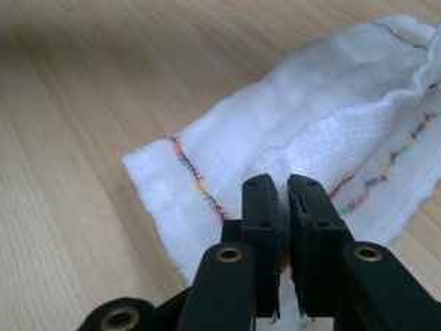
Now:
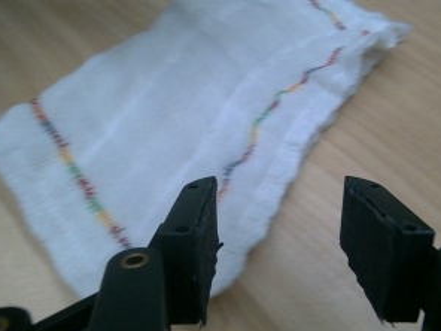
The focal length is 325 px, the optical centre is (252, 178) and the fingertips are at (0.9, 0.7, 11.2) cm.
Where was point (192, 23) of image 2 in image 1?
[307, 80]
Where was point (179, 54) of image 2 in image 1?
[300, 101]
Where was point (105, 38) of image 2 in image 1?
[228, 87]
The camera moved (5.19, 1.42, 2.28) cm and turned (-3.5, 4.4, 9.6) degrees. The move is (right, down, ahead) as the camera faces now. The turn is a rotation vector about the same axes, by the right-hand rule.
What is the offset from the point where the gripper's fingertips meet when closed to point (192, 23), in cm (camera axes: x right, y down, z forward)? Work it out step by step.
Same point in image 1: (307, 80)
Lens distortion: small
With the camera's turn undone = (307, 80) rotated by (3.5, -4.4, -9.6) degrees = (264, 53)
Parallax in x = 264 - 192 = 72 px
Pixels from centre = 264 - 252 = 12 px
Depth = (focal length * move right - pixels from centre * move ahead) / parallax = (325 * 5.19 - 12 * 2.28) / 72 = (1686.75 - 27.36) / 72 = 1659.39 / 72 = 23.0 cm
Right of the camera = (x - centre x) * depth / focal length = (192 - 252) * 23.0 / 325 = -4.2 cm
Down from the camera = (y - centre y) * depth / focal length = (23 - 178) * 23.0 / 325 = -11.0 cm
Offset = (right, down, depth) - fingertips = (-4.2, -11.0, 23.0) - (0.9, 0.7, 11.2) = (-5.1, -11.7, 11.8) cm
Between the fingers? no
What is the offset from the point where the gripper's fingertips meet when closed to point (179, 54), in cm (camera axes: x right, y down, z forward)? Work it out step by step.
Same point in image 1: (300, 101)
Lens distortion: small
With the camera's turn undone = (300, 101) rotated by (3.5, -4.4, -9.6) degrees = (260, 75)
Parallax in x = 260 - 179 = 81 px
Pixels from centre = 260 - 252 = 8 px
Depth = (focal length * move right - pixels from centre * move ahead) / parallax = (325 * 5.19 - 8 * 2.28) / 81 = (1686.75 - 18.24) / 81 = 1668.51 / 81 = 20.6 cm
Right of the camera = (x - centre x) * depth / focal length = (179 - 252) * 20.6 / 325 = -4.6 cm
Down from the camera = (y - centre y) * depth / focal length = (54 - 178) * 20.6 / 325 = -7.9 cm
Offset = (right, down, depth) - fingertips = (-4.6, -7.9, 20.6) - (0.9, 0.7, 11.2) = (-5.5, -8.6, 9.4) cm
Between the fingers? no
